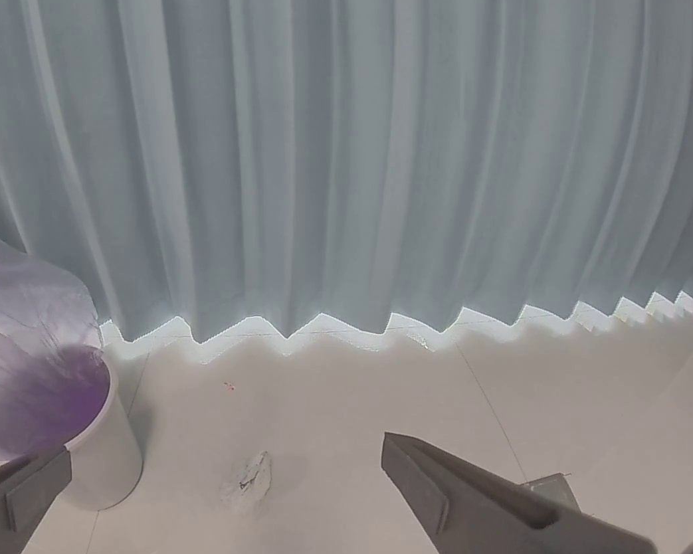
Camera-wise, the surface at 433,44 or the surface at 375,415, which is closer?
the surface at 433,44

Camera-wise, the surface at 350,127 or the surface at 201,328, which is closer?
the surface at 350,127

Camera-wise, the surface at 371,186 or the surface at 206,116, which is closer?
the surface at 206,116

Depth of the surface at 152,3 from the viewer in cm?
40 centimeters

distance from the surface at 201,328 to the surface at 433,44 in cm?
79 centimeters

